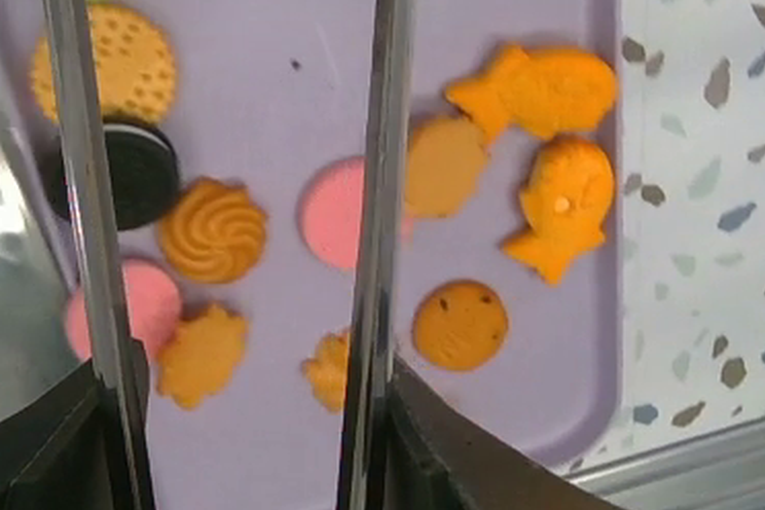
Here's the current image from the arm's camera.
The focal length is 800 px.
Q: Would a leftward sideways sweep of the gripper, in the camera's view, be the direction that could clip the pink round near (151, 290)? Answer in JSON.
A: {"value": "yes"}
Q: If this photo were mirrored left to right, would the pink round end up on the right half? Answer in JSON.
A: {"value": "yes"}
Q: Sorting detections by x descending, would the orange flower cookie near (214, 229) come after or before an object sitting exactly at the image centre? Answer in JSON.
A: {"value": "after"}
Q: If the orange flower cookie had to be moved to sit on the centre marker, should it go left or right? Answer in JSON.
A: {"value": "right"}
